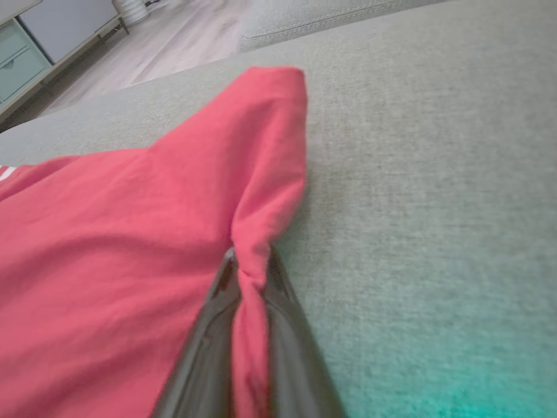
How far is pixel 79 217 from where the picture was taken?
10.0 centimetres

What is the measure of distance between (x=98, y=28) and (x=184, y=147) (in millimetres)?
2887

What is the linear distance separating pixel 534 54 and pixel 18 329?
235 millimetres

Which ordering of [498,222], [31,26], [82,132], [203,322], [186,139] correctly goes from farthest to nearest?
[31,26] → [82,132] → [186,139] → [498,222] → [203,322]

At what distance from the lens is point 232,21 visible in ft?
5.70

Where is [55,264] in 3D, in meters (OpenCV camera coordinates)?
(-0.077, 0.019, 0.089)

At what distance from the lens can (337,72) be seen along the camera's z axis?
0.575 feet

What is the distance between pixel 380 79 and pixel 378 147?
5.5 cm

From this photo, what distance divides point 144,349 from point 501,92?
165 mm

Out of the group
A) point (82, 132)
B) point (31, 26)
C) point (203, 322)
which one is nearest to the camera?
point (203, 322)

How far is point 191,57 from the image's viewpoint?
1.54 meters

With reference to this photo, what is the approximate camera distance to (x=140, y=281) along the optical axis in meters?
0.09

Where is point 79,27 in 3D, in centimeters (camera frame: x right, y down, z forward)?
(-147.1, -135.5, 203.3)

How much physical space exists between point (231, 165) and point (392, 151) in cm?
6.4

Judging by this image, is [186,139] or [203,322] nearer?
[203,322]

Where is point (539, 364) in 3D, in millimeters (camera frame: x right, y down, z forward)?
(60, 36, 66)

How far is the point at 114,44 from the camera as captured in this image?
95.50 inches

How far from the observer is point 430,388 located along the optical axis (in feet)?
0.22

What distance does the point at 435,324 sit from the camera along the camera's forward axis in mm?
76

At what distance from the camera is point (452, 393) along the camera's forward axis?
0.07 m

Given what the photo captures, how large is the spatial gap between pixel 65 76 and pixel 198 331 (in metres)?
3.03

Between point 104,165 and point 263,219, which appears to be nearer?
point 263,219

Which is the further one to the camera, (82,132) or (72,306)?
(82,132)
